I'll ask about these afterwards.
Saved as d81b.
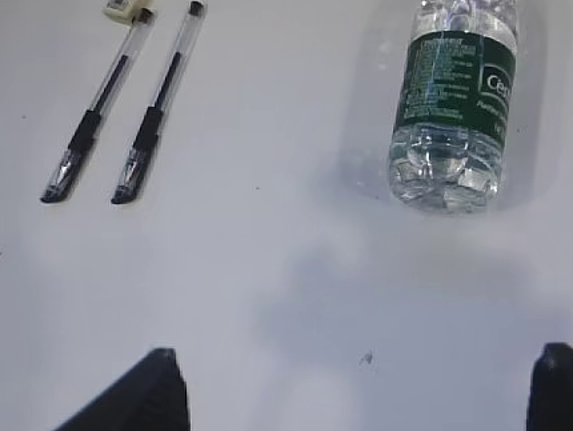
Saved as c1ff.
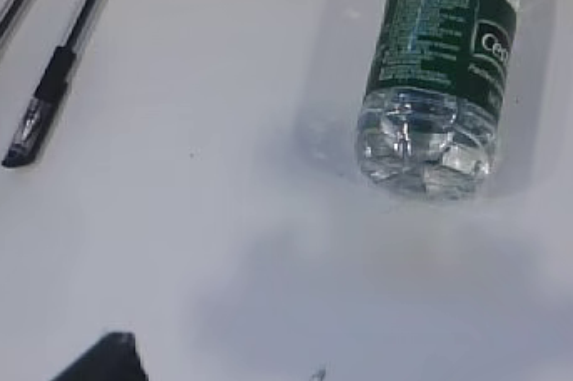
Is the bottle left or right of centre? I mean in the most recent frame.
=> right
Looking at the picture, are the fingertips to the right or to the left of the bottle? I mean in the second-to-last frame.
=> left
